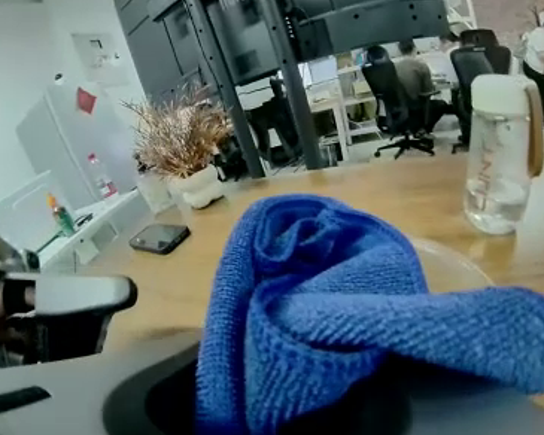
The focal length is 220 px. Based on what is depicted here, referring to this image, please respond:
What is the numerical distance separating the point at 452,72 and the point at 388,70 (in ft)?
2.417

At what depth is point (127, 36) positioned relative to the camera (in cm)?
75.9

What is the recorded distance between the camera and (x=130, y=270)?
14.48 inches

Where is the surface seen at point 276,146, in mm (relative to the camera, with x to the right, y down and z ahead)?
(42, -647, 1999)

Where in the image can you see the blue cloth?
[345, 318]

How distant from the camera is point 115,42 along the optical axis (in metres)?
1.613

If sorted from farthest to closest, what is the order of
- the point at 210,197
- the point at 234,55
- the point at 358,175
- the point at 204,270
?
the point at 234,55 > the point at 210,197 > the point at 358,175 > the point at 204,270

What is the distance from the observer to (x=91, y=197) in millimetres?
1173

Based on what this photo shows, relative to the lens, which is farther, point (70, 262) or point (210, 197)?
point (70, 262)

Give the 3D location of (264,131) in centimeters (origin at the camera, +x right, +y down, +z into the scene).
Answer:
(-6.4, -76.2, 192.2)

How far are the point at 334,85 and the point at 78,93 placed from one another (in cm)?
217.8

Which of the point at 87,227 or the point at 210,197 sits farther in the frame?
the point at 87,227

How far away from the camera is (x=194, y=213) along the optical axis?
50.3 cm

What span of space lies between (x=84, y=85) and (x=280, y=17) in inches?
57.84

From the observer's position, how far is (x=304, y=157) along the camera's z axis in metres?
0.653

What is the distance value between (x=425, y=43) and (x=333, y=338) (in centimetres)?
308.9

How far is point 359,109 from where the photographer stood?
9.505 feet

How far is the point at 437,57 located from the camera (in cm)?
163.8
